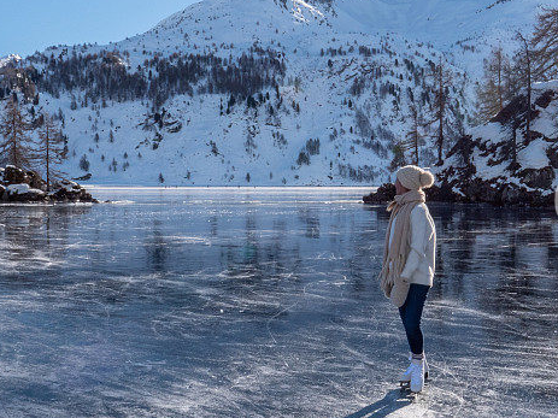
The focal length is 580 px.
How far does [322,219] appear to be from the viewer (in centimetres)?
3044

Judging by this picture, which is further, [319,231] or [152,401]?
[319,231]

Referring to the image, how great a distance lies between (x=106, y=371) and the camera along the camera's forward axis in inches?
242

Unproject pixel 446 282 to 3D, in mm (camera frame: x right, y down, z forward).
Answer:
(3291, 1443, 11024)

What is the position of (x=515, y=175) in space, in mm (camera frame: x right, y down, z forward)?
(17179, -2444, 40263)

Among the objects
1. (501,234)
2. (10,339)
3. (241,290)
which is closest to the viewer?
(10,339)

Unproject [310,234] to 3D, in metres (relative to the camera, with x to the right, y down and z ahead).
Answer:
(1.23, 0.96, 21.93)

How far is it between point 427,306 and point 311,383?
158 inches

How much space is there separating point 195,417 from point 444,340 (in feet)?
11.5

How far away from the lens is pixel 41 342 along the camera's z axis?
24.2 feet

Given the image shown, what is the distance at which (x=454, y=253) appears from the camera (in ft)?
50.4

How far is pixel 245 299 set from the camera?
32.2 feet

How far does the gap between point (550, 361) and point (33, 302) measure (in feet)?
25.8

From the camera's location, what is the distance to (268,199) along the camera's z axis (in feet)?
204

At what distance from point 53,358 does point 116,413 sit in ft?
6.76

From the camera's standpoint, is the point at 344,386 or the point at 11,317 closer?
the point at 344,386

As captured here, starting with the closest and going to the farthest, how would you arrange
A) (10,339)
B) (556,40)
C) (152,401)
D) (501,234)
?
(152,401)
(10,339)
(501,234)
(556,40)

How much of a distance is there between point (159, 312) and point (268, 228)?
53.6 feet

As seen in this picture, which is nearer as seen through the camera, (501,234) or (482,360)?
(482,360)

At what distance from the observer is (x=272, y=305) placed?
925 centimetres

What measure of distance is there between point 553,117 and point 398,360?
40.6 meters

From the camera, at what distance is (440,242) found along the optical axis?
58.9 ft

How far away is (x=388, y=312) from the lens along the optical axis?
338 inches
